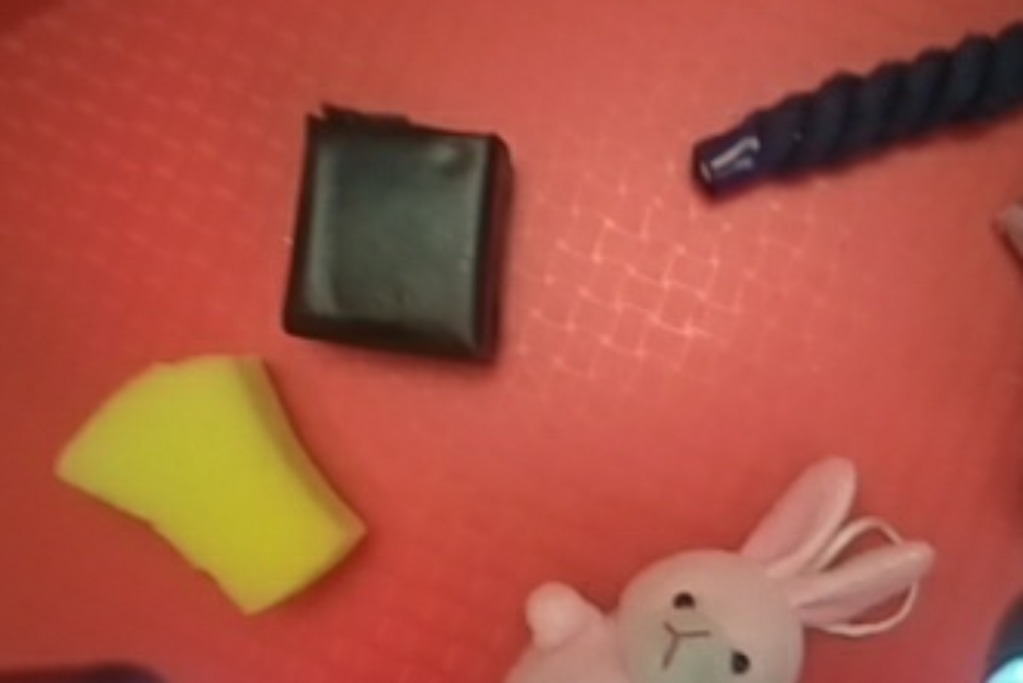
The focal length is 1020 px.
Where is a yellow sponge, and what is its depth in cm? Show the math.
Position in the image: (193, 449)
Edge pixels: (125, 384), (317, 577)
Apparent size = √((317 - 125)² + (577 - 384)²) = 272 px
True size ≈ 5.6 cm
Depth = focal length · true size / apparent size = 1020 · 5.6 / 272 = 21.0 cm
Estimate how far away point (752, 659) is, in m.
0.194
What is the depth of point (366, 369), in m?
0.229
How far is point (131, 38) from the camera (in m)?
0.235
